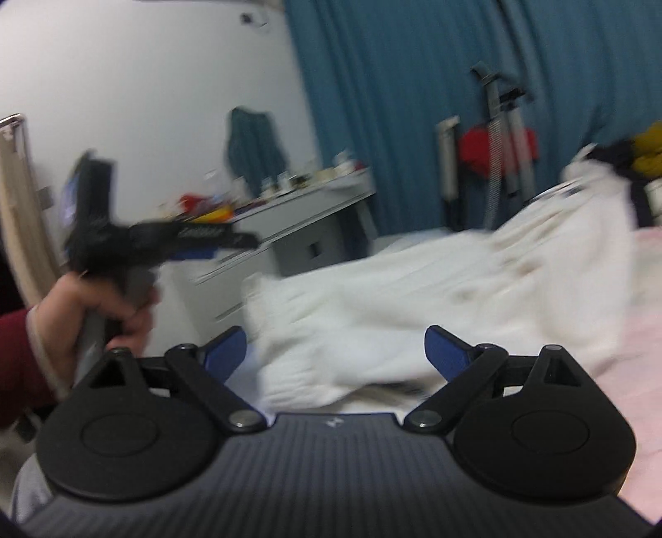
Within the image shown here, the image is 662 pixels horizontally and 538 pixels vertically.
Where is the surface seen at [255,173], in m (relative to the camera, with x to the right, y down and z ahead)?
(-0.543, -0.579, 1.948)

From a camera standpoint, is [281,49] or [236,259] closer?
[236,259]

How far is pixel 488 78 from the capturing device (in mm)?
1021

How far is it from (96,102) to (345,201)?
162.6 centimetres

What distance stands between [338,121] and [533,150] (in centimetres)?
133.8

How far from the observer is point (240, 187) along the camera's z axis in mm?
1882

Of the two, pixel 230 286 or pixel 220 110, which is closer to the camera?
pixel 230 286

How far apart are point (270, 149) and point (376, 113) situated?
0.760m

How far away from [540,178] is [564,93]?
18.96 inches

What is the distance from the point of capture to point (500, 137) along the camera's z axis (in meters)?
1.214

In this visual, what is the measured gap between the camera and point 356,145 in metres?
2.035

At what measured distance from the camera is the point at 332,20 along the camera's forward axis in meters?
1.707

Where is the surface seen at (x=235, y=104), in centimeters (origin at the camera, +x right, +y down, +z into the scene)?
(-67.9, -104.7, 179.4)

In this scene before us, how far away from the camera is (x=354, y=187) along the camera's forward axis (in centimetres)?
189.0

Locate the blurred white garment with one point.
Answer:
(414, 298)

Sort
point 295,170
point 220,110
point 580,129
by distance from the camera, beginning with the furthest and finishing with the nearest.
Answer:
point 295,170 > point 220,110 > point 580,129

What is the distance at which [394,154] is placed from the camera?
6.095 ft

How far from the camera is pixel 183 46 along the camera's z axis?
143.6cm
